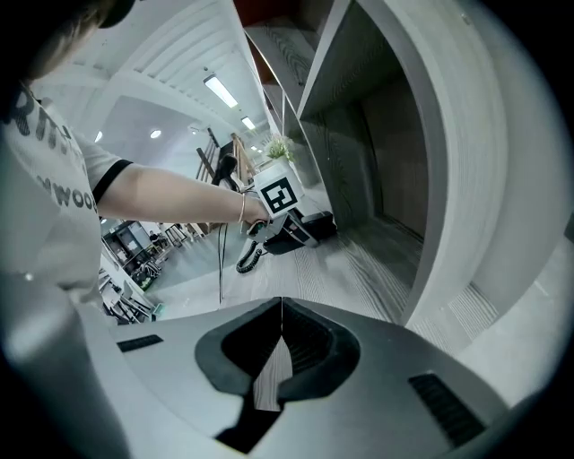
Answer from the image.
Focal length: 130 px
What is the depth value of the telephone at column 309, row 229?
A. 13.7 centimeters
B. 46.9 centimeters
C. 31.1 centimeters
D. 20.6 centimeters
C
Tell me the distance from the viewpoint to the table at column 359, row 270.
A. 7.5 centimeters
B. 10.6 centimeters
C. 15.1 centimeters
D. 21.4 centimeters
D
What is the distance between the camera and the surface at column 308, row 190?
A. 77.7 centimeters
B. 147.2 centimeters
A
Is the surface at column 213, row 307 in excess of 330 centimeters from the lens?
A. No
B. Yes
A
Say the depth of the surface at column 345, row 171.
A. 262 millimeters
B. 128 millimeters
A
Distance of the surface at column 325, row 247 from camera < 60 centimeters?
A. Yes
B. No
A
